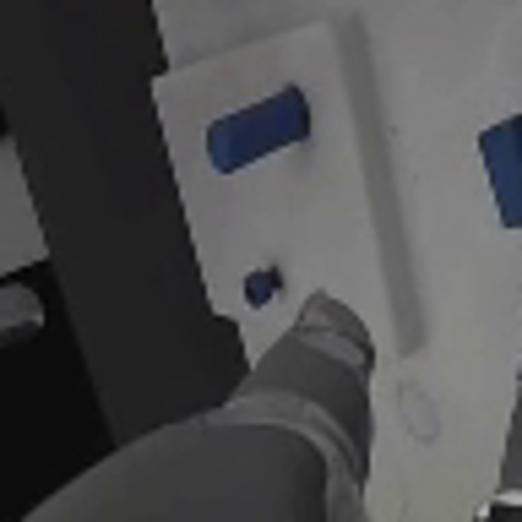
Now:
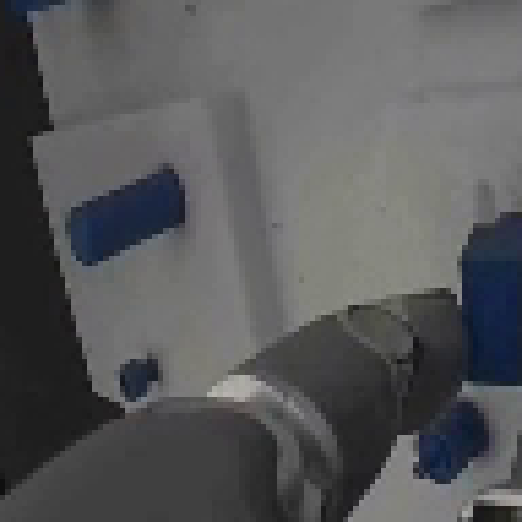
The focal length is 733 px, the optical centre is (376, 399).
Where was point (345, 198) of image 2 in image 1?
[459, 96]
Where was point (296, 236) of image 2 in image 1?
[413, 136]
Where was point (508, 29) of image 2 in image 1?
out of view
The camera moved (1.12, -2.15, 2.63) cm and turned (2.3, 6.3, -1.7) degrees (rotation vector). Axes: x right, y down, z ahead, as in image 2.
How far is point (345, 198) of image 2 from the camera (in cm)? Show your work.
Match in image 1: (459, 96)
Lens distortion: too large to triangulate
Estimated depth ≈ 18.9 cm
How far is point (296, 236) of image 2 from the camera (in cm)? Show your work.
Match in image 1: (413, 136)
Lens distortion: too large to triangulate
Estimated depth ≈ 20.9 cm
